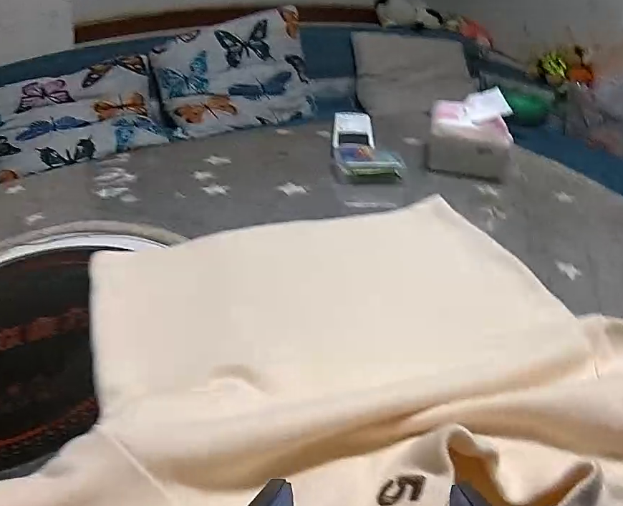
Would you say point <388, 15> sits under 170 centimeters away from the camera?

No.

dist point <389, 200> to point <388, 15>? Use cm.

222.1 centimeters.

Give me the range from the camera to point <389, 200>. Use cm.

47.0 centimeters.

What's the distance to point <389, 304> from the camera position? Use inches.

12.2 inches.

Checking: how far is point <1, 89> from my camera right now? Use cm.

161.3 centimeters.

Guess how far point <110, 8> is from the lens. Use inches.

85.0 inches.

